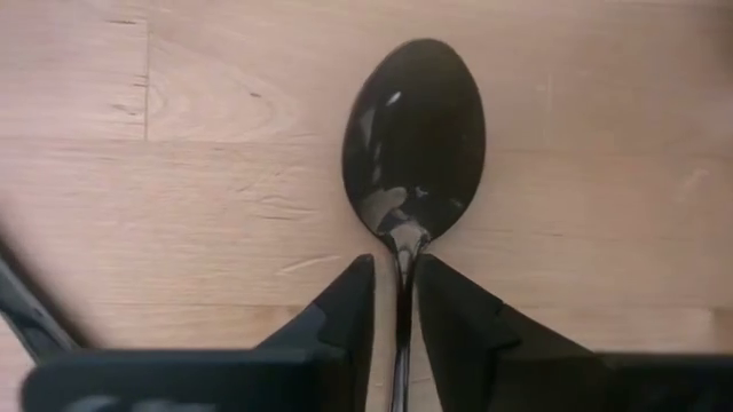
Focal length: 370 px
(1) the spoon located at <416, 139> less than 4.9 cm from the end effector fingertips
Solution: yes
